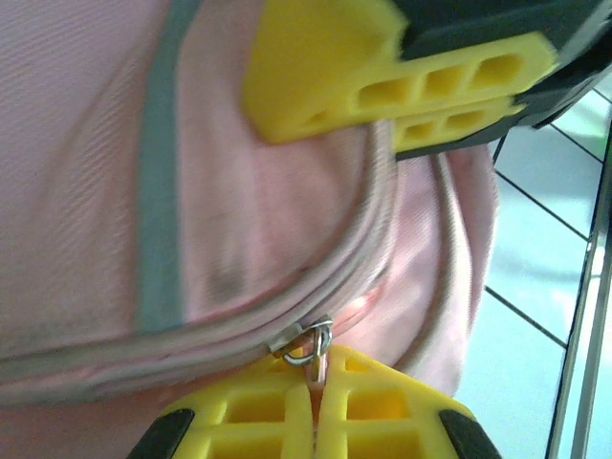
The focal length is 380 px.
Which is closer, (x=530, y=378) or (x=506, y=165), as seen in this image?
(x=530, y=378)

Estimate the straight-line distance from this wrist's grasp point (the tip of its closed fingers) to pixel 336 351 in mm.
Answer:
11

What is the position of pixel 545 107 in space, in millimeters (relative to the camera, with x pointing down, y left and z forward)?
(-32, -62, 97)

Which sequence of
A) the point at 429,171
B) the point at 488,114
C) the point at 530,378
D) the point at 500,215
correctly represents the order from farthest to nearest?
the point at 500,215
the point at 530,378
the point at 429,171
the point at 488,114

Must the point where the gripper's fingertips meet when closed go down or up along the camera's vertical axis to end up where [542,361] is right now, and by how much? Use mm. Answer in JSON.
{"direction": "down", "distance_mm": 50}

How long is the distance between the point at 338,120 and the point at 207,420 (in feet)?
0.207

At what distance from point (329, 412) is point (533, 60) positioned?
0.076 meters

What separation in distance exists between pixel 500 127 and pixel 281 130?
0.062 metres

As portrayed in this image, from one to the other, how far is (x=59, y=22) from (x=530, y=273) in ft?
0.993

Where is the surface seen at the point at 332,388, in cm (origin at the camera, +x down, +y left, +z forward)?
(2.9, -0.5, 7.0)

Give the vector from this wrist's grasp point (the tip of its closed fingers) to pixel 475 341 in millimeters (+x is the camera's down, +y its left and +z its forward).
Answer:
(34, -104, 137)

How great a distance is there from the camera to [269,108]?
0.274ft

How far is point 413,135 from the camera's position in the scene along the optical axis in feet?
0.323

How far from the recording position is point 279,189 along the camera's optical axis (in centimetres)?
8.5

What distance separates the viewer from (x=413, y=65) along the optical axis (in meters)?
0.068

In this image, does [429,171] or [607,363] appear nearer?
[429,171]

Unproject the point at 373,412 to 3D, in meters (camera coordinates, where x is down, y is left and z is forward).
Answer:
(0.035, -0.013, 0.073)

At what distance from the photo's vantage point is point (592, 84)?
0.097 m

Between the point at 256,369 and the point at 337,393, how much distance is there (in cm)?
1.8

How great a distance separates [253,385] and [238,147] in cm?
5.1

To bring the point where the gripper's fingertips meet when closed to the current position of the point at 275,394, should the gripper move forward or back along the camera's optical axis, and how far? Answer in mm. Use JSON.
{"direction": "back", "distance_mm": 23}

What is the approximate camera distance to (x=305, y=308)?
0.257 ft

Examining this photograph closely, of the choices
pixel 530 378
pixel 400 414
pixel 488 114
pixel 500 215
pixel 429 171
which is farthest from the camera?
pixel 500 215

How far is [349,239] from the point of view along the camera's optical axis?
0.080 m

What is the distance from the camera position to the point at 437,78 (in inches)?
3.01

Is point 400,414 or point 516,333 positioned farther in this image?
point 516,333

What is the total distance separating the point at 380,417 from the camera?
0.240 ft
